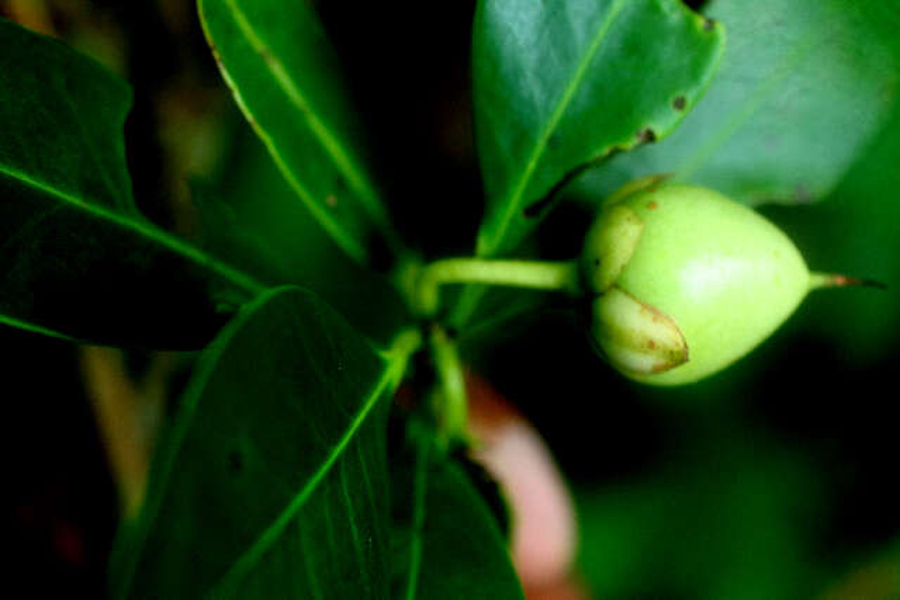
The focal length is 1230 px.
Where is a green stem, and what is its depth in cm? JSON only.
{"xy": [494, 277], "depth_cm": 11.5}
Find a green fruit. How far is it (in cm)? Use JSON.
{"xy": [685, 281], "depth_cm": 10.6}
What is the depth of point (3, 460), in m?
0.16
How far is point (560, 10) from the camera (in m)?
0.11
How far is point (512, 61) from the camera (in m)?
0.11
